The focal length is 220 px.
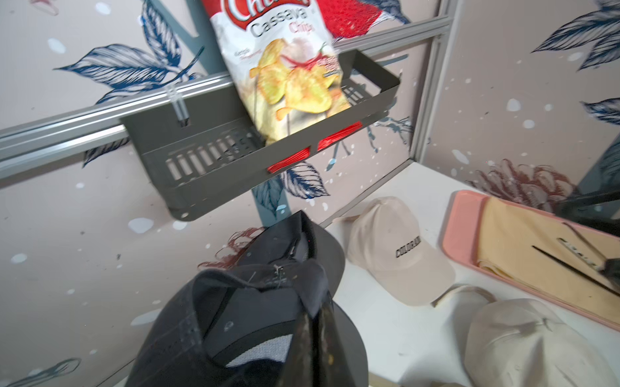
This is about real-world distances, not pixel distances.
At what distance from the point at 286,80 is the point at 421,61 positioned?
62.0cm

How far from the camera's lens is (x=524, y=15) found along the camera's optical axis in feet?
1.686

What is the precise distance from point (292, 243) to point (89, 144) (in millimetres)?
401

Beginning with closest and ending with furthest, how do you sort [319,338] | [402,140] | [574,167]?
[319,338] → [574,167] → [402,140]

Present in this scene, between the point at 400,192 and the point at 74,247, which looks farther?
the point at 400,192

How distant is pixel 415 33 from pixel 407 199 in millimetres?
423

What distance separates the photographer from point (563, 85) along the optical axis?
1.694 feet

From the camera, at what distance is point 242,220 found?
52.7cm

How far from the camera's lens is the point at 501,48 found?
569 millimetres

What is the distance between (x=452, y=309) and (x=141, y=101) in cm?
63.2

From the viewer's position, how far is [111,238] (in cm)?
36.4

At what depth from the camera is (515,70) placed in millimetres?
568

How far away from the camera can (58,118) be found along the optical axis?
238mm

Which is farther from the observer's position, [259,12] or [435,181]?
[435,181]

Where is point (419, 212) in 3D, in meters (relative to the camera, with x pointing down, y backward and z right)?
(0.053, -0.663, 0.328)

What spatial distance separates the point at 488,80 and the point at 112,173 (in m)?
0.891

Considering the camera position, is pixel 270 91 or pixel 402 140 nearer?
pixel 270 91

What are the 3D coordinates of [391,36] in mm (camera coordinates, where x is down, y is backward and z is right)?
(-327, -486, 182)

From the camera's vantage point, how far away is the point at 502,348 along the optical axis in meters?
0.341

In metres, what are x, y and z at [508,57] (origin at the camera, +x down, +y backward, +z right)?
(-0.330, -0.567, 0.515)

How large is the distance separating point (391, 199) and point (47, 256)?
24.76 inches

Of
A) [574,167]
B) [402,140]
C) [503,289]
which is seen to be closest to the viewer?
[503,289]

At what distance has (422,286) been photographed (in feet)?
1.625
